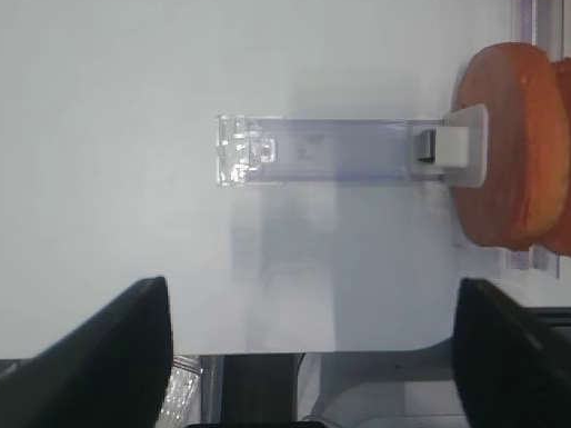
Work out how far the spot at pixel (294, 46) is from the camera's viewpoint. 29.4 cm
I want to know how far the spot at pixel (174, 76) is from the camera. 29.3 cm
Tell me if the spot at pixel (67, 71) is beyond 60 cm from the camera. No
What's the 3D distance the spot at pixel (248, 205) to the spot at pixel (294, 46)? 9.1 cm
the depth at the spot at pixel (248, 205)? 30.0 cm
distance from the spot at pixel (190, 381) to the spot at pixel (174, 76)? 17.1 cm
